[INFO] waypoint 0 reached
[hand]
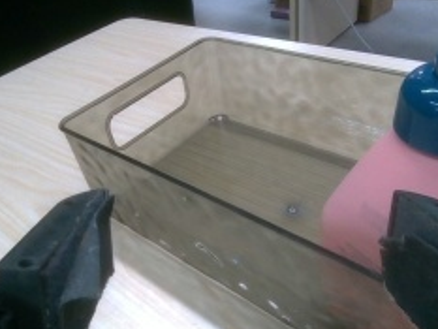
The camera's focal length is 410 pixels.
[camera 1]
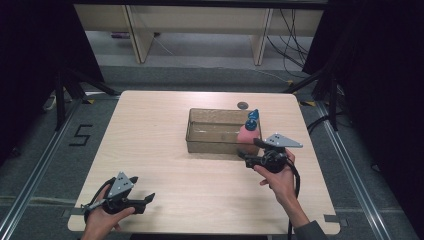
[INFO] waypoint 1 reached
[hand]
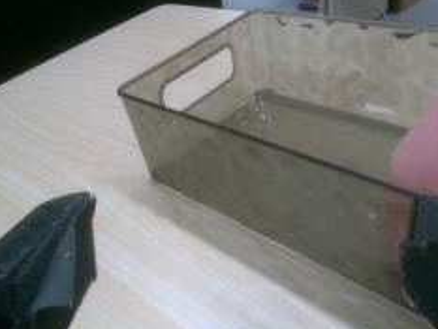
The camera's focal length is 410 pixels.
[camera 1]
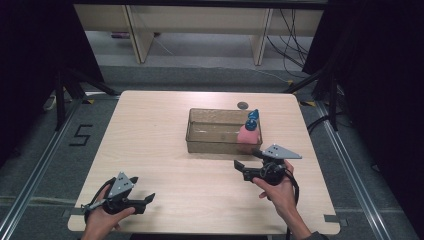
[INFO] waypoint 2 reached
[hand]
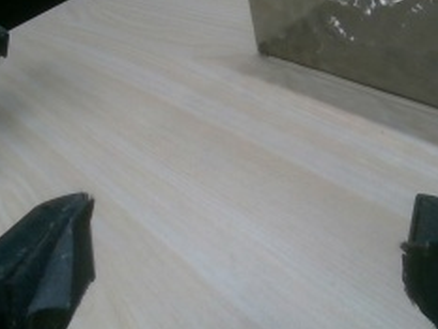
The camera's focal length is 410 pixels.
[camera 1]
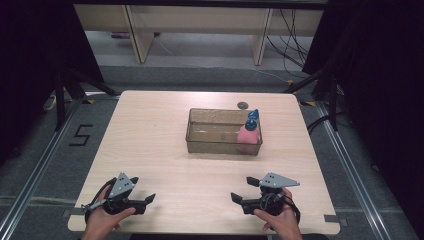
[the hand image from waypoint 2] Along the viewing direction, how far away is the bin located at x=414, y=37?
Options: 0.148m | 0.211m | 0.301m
0.211m
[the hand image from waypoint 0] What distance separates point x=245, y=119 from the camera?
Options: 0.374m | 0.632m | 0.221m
0.374m
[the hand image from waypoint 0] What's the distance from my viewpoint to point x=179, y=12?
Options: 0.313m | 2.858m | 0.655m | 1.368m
1.368m
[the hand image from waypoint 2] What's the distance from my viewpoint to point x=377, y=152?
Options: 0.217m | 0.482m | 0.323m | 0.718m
0.217m
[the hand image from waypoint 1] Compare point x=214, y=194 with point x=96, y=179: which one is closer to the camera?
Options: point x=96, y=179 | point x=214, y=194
point x=214, y=194
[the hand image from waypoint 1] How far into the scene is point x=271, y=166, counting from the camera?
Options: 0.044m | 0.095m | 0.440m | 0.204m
0.204m
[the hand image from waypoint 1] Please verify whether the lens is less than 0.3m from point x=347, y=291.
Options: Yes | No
Yes
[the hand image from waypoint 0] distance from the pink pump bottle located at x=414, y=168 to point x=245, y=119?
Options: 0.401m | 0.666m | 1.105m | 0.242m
0.242m
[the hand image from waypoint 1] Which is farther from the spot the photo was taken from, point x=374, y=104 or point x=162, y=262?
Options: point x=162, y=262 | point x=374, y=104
point x=374, y=104
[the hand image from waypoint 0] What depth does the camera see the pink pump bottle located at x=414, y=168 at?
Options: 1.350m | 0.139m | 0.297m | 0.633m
0.139m
